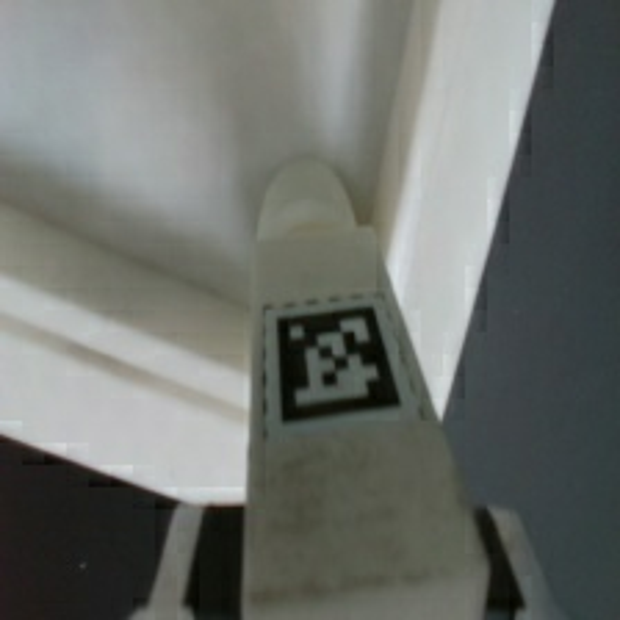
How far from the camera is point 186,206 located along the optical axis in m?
0.144

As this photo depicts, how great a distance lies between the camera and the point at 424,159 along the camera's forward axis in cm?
11.6

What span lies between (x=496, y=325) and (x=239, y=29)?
10.8 centimetres

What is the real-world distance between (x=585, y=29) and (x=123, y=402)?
0.157 meters

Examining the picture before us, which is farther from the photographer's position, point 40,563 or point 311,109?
point 40,563

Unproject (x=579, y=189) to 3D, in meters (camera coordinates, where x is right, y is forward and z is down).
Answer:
(0.091, 0.151, -0.022)

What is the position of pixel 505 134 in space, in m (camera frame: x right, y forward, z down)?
(0.050, 0.115, -0.025)

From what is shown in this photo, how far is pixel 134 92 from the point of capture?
0.442 feet

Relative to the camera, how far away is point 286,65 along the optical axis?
0.441 ft

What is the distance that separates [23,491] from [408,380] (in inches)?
6.47

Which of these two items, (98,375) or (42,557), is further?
(42,557)

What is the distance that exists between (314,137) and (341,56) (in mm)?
16

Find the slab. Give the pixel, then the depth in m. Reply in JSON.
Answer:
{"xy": [167, 167], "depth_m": 0.141}

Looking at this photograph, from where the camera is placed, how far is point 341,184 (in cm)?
14.2

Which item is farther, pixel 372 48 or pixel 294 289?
pixel 372 48

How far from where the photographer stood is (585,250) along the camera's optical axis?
6.16 inches

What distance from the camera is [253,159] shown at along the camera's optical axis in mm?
141

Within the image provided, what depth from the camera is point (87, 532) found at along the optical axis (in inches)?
6.98
